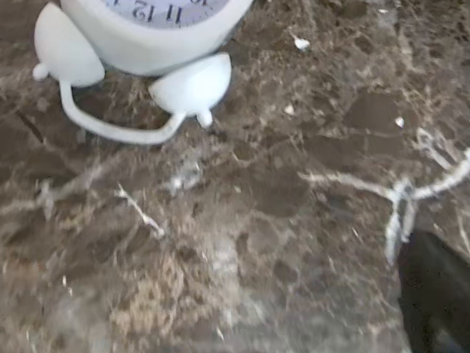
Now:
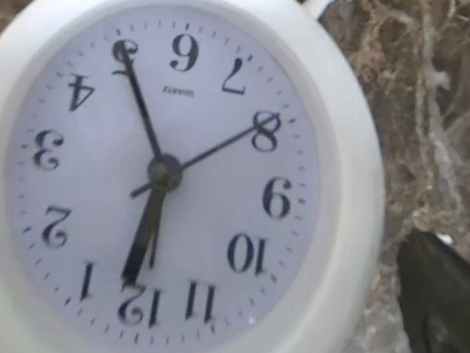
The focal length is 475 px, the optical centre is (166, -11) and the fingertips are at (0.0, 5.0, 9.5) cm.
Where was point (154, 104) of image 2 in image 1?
out of view
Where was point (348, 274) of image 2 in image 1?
[245, 1]
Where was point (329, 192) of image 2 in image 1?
out of view
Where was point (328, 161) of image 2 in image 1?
out of view
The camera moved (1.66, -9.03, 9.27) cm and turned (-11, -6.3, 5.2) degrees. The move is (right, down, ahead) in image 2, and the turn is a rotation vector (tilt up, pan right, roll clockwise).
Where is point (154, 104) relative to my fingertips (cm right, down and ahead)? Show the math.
Match in image 1: out of view, so can't triangulate
Estimated depth ≈ 10.0 cm
Right of the camera = (x − centre x) × depth ÷ focal length = (154 − 166) × 10.0 ÷ 475 = -0.3 cm
Down from the camera = (y − centre y) × depth ÷ focal length = (104 − (-11)) × 10.0 ÷ 475 = 2.4 cm
From the fingertips = (right, down, depth) − fingertips = (-0.3, 2.4, 10.0) − (0.0, 5.0, 9.5) = (-0.3, -2.6, 0.5) cm
Between the fingers? no
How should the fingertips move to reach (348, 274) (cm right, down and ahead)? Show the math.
Match in image 1: (245, 1)
Lens distortion: small
Without the rotation = (245, 1) rotated by (11, 6.3, -5.2) degrees = (298, -102)
Shift in y = -102 − 274 = -376 px
Pixels from centre = -102 − (-11) = -91 px
Depth = (focal length × move down − pixels from centre × move ahead) ÷ shift = (475 × (-9.03) − (-91) × 9.27) ÷ (-376) = (-4289.25 − (-843.57)) ÷ (-376) = -3445.68 ÷ (-376) = 9.2 cm
Right of the camera ≈ 3.5 cm
Down from the camera ≈ 5.2 cm
From the fingertips = (right, down, depth) − fingertips = (3.5, 5.2, 9.2) − (0.0, 5.0, 9.5) = (3.5, 0.2, -0.3) cm
Between the fingers? maybe
